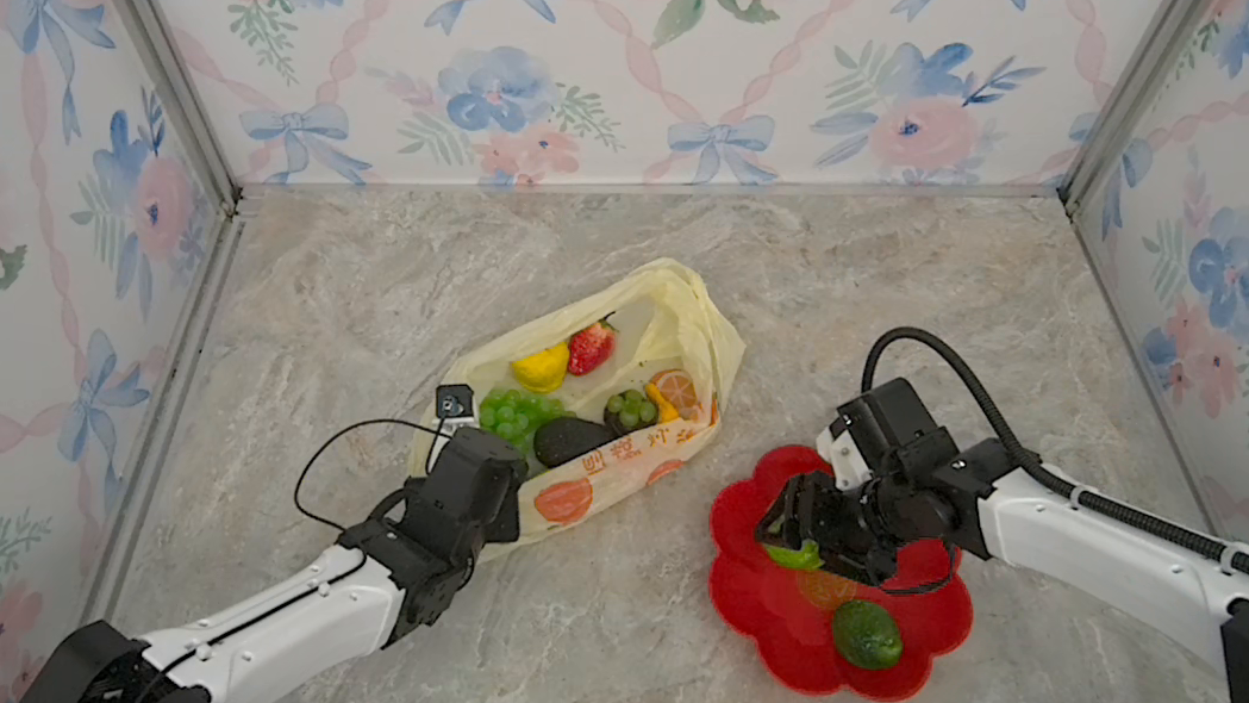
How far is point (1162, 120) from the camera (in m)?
1.10
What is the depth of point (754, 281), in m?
1.14
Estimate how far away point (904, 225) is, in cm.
119.6
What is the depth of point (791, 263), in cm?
115.3
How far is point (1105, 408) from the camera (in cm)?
101.7
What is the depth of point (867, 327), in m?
1.09
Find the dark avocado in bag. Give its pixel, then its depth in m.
(557, 440), 0.935 m
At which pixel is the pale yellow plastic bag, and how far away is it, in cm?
(593, 402), 101.8 cm
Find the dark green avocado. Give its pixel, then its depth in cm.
(863, 628), 80.2 cm
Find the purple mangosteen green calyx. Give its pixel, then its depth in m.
(629, 410), 0.949 m
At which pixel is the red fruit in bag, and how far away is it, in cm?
(589, 348), 102.0 cm
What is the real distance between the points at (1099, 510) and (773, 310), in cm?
56.3
